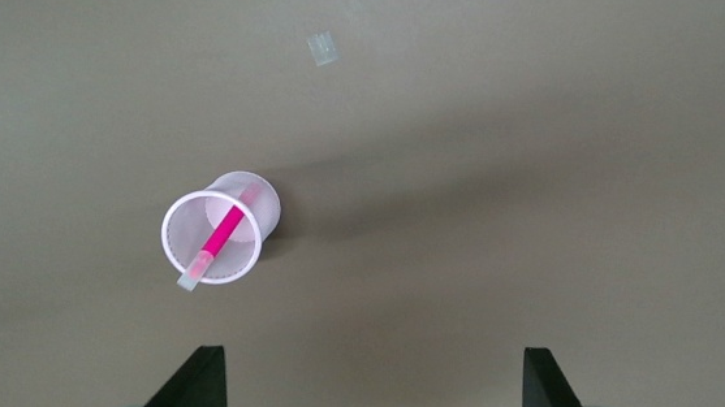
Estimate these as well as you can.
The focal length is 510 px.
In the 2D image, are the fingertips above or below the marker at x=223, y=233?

below

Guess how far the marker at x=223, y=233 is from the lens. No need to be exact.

approximately 489 mm

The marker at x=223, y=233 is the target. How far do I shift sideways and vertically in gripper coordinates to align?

171 mm to the left, then 30 mm down

